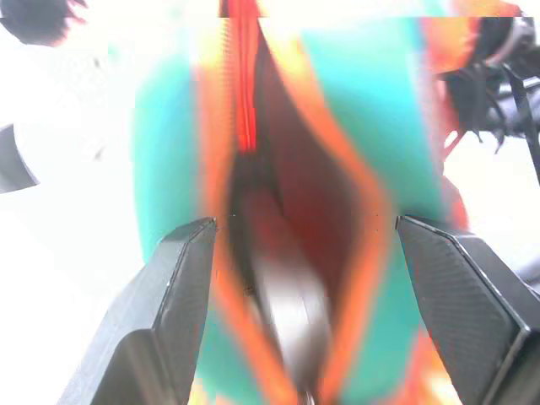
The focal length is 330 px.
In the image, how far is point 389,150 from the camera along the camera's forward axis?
0.303 feet

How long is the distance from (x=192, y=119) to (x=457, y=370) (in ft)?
0.303

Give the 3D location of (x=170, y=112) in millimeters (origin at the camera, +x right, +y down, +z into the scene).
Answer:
(-27, -25, 92)

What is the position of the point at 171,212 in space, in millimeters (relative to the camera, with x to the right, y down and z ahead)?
(-29, 3, 100)

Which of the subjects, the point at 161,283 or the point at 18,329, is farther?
the point at 18,329

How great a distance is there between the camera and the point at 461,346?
72mm

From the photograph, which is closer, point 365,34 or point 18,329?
point 365,34

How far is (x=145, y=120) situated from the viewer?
8.9 centimetres

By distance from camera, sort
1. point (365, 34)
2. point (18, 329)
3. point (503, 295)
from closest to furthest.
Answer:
point (503, 295)
point (365, 34)
point (18, 329)

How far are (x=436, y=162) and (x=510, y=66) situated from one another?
298mm

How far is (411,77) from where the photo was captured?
0.289 ft

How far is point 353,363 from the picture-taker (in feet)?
0.343

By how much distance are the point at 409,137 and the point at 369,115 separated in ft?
0.040

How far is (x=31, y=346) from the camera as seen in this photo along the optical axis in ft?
1.005

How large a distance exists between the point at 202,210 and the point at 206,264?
20 millimetres

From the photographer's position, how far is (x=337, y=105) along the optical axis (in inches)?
3.62

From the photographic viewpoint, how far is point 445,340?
78 millimetres

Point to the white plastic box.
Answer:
[283, 312]
